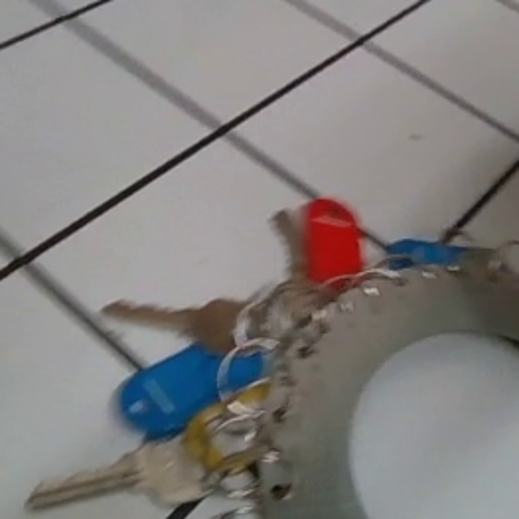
Verify: width of the red tag > 1 cm?
Answer:
yes
camera to the red tag distance pls
Answer:
Measured from the camera, the red tag is 28.8 cm away.
